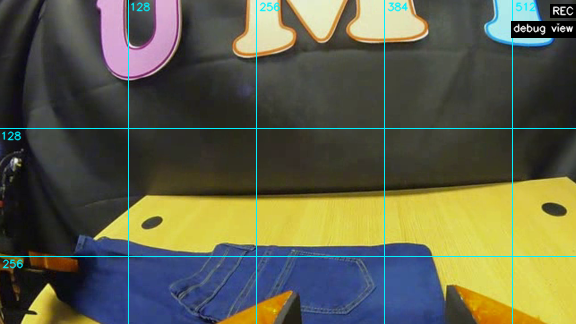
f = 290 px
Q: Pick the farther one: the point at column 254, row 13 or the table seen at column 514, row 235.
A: The point at column 254, row 13.
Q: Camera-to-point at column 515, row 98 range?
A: Estimated at 43.7 cm.
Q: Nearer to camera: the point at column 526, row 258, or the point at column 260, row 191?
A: That would be the point at column 526, row 258.
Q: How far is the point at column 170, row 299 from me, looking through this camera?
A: Approximately 36.7 cm.
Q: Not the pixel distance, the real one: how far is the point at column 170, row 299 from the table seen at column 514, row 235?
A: roughly 56.7 cm
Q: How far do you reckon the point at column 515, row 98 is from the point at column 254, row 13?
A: Estimated: 56.2 cm.
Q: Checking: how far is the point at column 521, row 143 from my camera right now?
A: The depth is 47.0 cm.
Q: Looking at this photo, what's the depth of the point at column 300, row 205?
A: Its depth is about 60.4 cm.
